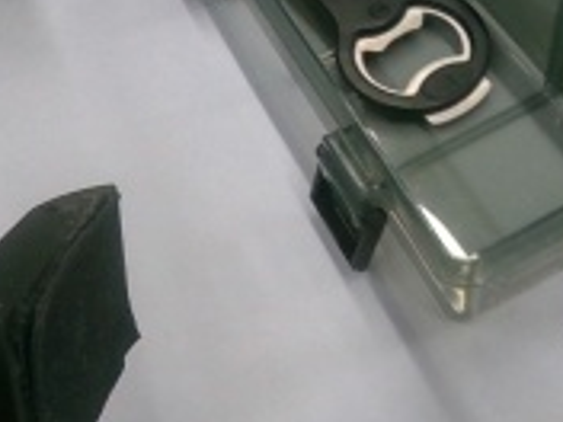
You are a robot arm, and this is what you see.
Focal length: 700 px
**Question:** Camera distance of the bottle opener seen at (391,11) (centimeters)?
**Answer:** Approx. 22.0 centimeters

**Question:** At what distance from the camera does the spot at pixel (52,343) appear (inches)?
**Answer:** Approx. 3.0 inches

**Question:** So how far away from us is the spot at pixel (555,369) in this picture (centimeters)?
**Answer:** Approx. 16.5 centimeters

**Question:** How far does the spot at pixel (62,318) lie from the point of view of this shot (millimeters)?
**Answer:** Approx. 80 millimeters

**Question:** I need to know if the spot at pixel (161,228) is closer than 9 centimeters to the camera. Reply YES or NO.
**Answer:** NO

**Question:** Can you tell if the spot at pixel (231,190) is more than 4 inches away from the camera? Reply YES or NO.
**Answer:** YES

